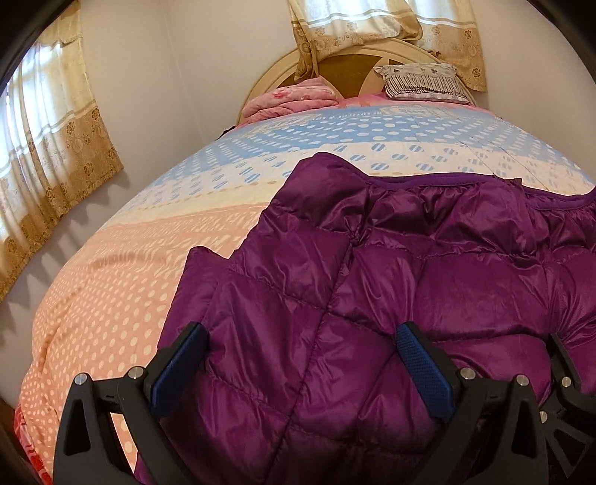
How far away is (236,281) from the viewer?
0.104 metres

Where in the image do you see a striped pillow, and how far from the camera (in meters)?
[425,82], 0.955 meters

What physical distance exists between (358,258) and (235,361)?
0.247ft

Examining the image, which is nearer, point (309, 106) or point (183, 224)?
point (183, 224)

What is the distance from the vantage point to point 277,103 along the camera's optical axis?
1.108m

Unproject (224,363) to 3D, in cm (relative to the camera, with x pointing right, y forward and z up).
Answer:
(-3.2, 8.6, -4.5)

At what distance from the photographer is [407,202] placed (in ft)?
0.394

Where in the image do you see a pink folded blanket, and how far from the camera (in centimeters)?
[294,99], 109.2 centimeters

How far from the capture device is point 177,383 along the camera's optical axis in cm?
6.7

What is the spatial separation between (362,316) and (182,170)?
2.525ft

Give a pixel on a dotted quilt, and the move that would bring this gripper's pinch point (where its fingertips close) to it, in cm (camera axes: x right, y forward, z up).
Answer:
[130,269], offset (-24.7, 14.0, 1.7)

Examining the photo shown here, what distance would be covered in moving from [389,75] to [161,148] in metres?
1.788

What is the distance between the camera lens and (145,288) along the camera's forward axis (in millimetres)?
224

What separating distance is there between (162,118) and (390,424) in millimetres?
2162

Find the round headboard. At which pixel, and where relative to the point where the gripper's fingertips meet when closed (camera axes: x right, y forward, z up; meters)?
(346,62), offset (0.328, 1.027, 1.395)

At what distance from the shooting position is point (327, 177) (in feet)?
0.427

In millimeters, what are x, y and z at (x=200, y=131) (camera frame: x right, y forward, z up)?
(-960, 1828, 1201)

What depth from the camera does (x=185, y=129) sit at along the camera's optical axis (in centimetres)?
169.0

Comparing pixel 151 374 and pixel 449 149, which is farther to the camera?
pixel 449 149

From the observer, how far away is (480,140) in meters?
0.368

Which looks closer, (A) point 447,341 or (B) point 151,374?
(B) point 151,374
